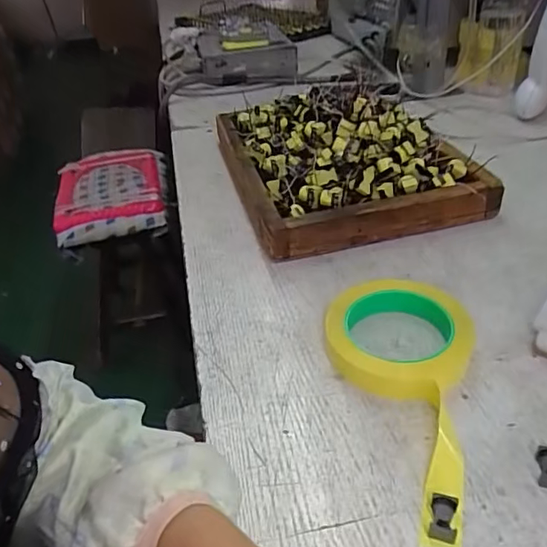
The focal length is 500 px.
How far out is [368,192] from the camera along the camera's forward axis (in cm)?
51.2

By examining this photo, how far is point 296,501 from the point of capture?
11.96 inches

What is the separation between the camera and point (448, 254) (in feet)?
1.59

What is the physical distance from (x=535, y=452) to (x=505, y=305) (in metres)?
0.13

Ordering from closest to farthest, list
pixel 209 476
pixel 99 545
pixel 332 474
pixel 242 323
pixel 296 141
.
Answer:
pixel 99 545 < pixel 209 476 < pixel 332 474 < pixel 242 323 < pixel 296 141

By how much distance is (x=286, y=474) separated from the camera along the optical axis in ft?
1.04

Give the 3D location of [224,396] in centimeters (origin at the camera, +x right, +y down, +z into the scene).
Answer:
(-3.6, 9.0, 36.9)

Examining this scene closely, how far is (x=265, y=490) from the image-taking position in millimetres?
309

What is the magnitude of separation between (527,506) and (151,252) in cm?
114.6

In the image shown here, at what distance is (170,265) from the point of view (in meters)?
1.31

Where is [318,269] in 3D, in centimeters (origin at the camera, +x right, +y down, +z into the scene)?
(4.3, -0.4, 47.8)

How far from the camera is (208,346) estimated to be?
411mm

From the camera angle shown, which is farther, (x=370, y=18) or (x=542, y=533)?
(x=370, y=18)

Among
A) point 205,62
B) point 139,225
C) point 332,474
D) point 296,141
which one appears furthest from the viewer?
point 139,225

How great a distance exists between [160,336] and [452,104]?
982 millimetres

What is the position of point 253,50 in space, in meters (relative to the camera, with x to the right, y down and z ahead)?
(-0.038, -0.415, 0.938)

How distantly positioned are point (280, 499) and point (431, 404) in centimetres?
11.8

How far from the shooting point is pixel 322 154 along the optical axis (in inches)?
20.77

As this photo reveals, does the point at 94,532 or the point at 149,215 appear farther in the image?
the point at 149,215

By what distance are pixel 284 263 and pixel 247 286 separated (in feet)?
0.16

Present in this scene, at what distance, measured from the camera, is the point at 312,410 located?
35.4cm

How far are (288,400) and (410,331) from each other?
12.1cm

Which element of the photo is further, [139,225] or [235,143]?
[139,225]
